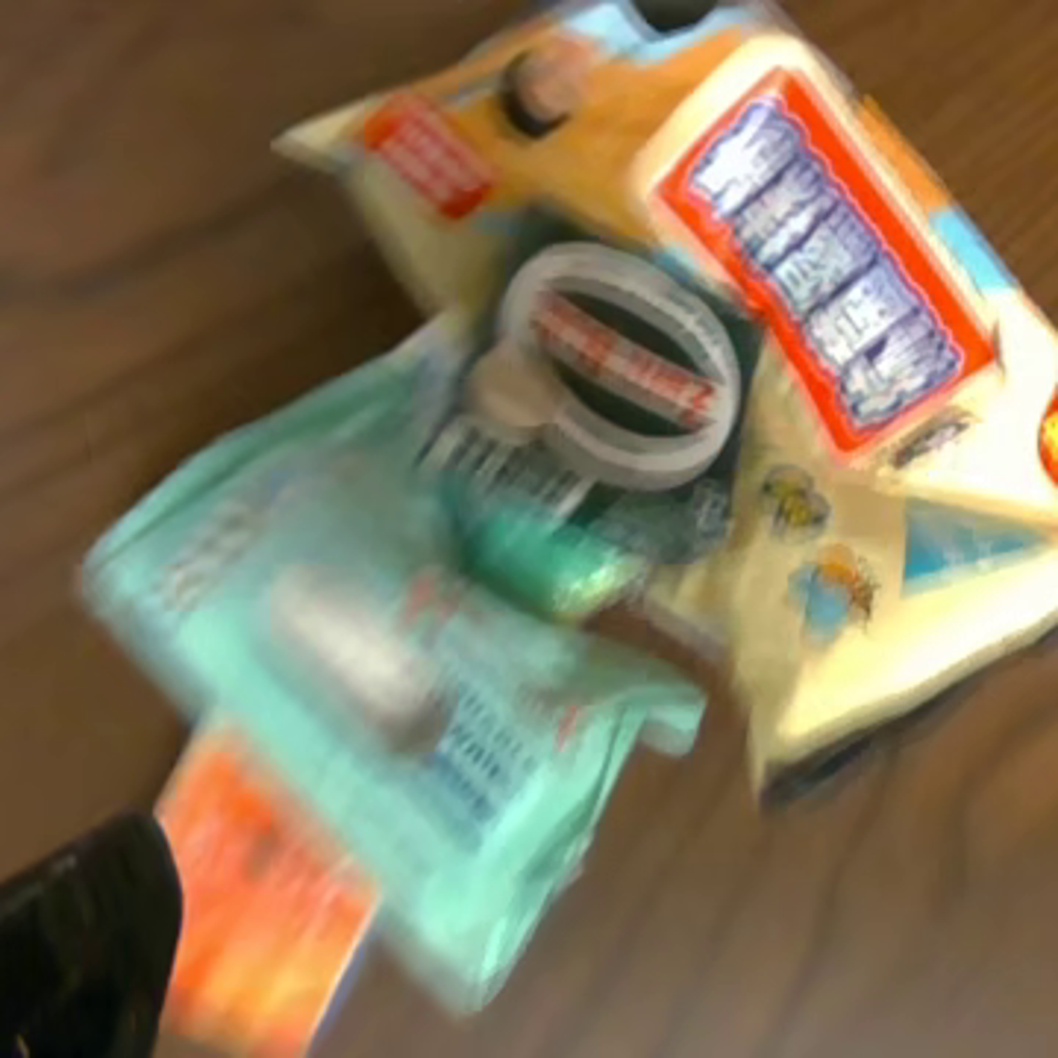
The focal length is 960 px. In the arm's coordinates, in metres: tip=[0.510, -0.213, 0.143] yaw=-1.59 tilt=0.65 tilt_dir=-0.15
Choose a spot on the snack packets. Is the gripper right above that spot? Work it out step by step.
Snack packets: pixel (706, 415)
Spot straight below the gripper: (590, 802)
Offset right in the picture ≈ 0.024 m
Offset up in the picture ≈ 0.081 m
Picture right, in the arm's axes = (cos(yaw), sin(yaw)) = (cos(-1.59), sin(-1.59)) = (-0.019, -1.000)
Picture up, in the arm's axes = (-sin(yaw), cos(yaw)) = (1.000, -0.019)
Move = offset right × picture right + offset up × picture up = 0.024 × (-0.019, -1.000) + 0.081 × (1.000, -0.019) = (0.081, -0.026) m
Target = tip + move = (0.510, -0.213) + (0.081, -0.026) = (0.591, -0.239) m
Distance to move = √(0.081² + (-0.026)²) = 0.085 m
Lined up (within 0.02 m)? 0.085 ≥ 0.02, so no
